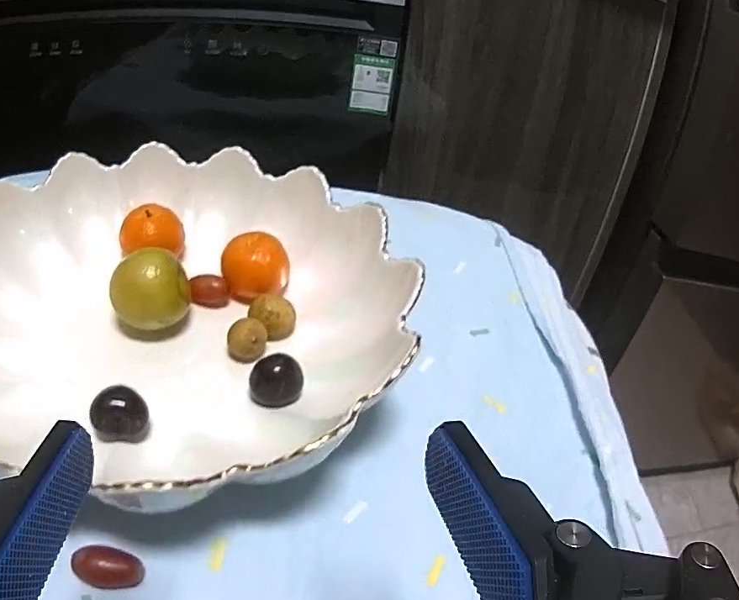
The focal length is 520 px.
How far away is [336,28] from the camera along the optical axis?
0.484 metres

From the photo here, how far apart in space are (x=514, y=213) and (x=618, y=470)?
432 mm

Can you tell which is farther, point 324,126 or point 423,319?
point 324,126

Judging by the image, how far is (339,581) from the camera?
19.5 cm

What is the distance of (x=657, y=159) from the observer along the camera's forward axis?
56.6 centimetres

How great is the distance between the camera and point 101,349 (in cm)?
26.4

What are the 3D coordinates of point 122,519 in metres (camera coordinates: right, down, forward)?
(-0.105, 0.100, 0.194)

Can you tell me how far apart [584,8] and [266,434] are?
54.5cm

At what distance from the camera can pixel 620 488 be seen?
0.249m

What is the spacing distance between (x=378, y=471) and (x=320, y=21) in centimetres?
44.2

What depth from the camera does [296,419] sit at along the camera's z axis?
245 millimetres

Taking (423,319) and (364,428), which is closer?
(364,428)

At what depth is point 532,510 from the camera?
0.087 m

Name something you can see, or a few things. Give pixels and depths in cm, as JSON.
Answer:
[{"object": "green fruit", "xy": [149, 297], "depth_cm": 26.0}, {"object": "red oblong tomato", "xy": [105, 569], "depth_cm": 16.5}, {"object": "black built-in dishwasher", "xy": [167, 82], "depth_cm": 50.0}, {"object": "small red tomato", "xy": [210, 292], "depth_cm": 30.4}]

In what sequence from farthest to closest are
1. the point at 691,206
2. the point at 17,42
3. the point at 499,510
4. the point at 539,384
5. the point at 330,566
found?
the point at 691,206
the point at 17,42
the point at 539,384
the point at 330,566
the point at 499,510

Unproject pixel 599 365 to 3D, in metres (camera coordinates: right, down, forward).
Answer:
(0.167, 0.046, 0.342)

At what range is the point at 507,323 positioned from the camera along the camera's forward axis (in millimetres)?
354

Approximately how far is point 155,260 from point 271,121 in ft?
1.089
